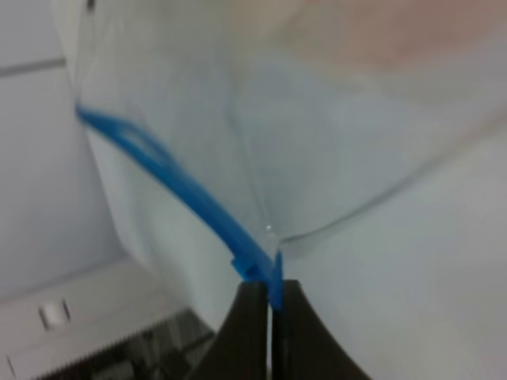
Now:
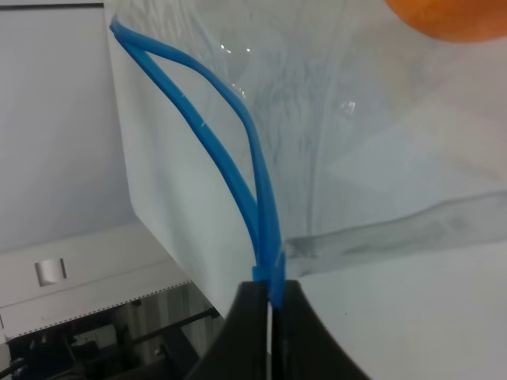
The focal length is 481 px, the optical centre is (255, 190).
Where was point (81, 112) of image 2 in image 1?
[62, 154]
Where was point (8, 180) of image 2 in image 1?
out of view
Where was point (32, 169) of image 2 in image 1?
[20, 215]
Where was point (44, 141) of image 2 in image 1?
[29, 187]
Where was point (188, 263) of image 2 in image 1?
[176, 286]
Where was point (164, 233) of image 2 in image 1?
[152, 260]
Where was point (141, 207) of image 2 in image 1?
[129, 239]
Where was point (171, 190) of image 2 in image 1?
[152, 218]
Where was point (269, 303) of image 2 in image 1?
on the gripper
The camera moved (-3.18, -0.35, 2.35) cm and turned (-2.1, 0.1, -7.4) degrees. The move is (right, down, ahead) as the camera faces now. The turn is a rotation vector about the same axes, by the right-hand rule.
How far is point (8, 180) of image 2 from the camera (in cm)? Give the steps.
In image 1: out of view, so can't triangulate
Depth ≈ 76.1 cm
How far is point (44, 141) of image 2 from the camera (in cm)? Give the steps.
In image 1: (29, 187)
Lens distortion: small
With the camera's turn undone = (29, 187) rotated by (2.1, -0.1, 7.4) degrees = (31, 140)
Parallax in x = 31 - 44 = -13 px
Pixels from centre = 31 - 255 = -224 px
Depth = (focal length · move right - pixels from centre · move ahead) / parallax = (481 · (-3.18) - (-224) · 2.35) / (-13) = (-1529.58 - (-526.4)) / (-13) = -1003.18 / (-13) = 77.2 cm
